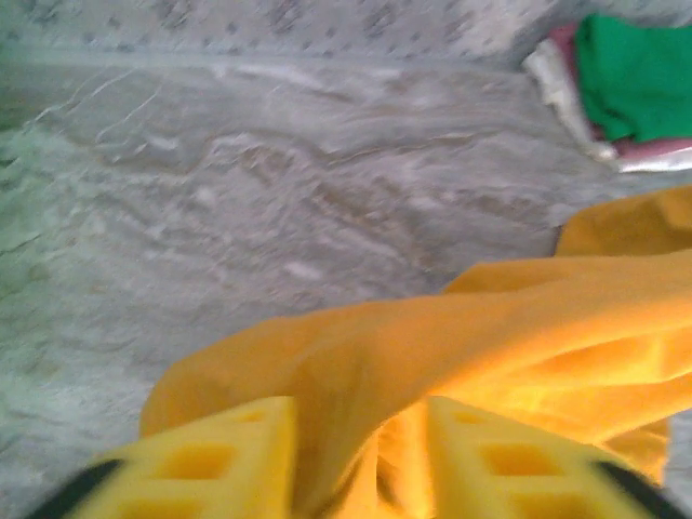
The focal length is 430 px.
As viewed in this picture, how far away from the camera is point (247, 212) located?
1.258 ft

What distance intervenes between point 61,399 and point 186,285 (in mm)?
112

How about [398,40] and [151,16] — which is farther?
[398,40]

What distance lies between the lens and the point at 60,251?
325 millimetres

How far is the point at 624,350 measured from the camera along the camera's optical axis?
15.2 cm

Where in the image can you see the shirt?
(487,347)

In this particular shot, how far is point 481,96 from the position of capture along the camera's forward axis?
551mm

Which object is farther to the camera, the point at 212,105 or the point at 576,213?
the point at 576,213

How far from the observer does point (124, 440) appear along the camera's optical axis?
28.2 centimetres

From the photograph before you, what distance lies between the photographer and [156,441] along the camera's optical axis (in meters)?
0.069

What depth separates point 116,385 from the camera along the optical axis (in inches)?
11.62

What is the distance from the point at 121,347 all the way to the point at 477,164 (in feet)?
1.323

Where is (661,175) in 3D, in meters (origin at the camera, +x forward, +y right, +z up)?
(0.580, 0.428, 0.117)

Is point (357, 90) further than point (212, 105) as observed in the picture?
Yes

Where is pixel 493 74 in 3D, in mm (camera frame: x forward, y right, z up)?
(582, 196, 257)

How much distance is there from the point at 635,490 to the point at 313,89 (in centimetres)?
48.2

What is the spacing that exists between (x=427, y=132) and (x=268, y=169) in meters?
0.197

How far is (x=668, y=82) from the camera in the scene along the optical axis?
55.0 centimetres
